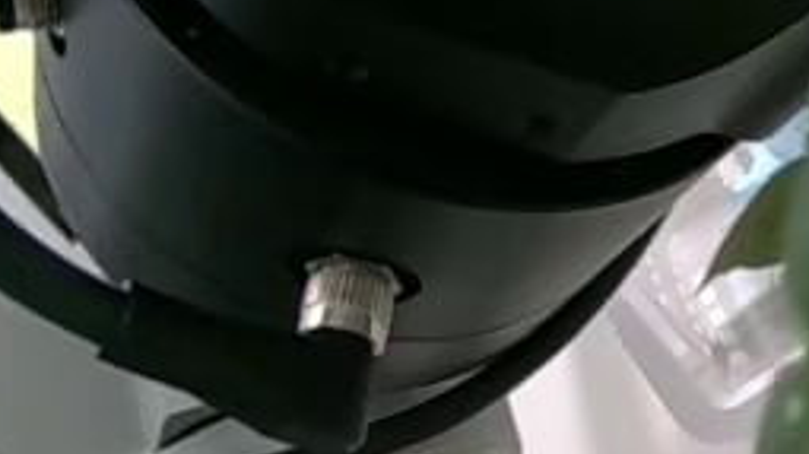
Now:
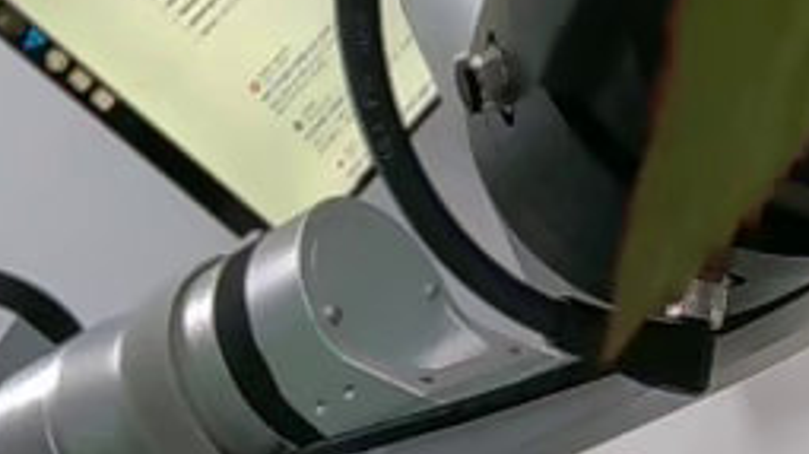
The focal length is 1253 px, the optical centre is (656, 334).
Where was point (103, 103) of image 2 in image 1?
out of view
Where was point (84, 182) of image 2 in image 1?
out of view
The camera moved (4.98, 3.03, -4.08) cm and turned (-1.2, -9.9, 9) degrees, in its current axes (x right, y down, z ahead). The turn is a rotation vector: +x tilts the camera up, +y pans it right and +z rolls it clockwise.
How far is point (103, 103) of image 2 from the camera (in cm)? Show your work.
Match in image 1: out of view, so can't triangulate
Estimated depth ≈ 180.1 cm
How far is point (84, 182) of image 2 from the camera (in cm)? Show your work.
Match in image 1: out of view, so can't triangulate
Estimated depth ≈ 242.2 cm
